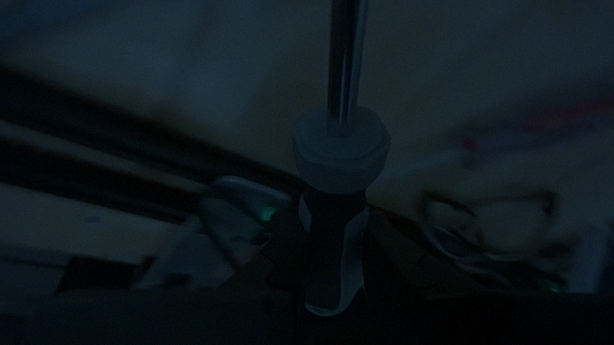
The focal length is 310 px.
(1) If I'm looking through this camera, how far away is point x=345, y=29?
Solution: Approximately 6.0 cm
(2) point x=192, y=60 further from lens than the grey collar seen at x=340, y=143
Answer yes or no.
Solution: Yes
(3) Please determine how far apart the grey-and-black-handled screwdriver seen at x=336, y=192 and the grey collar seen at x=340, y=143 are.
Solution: Approximately 1.2 cm
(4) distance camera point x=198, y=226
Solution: Approximately 23.1 cm
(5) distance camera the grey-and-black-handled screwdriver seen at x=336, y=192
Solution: Approximately 8.0 cm
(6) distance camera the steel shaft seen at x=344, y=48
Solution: Approximately 6.3 cm
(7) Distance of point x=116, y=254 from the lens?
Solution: Approximately 28.3 cm
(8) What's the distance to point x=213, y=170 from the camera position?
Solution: Approximately 19.9 cm
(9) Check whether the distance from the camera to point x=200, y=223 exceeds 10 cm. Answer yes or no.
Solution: Yes
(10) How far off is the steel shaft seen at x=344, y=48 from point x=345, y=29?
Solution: Approximately 0.4 cm
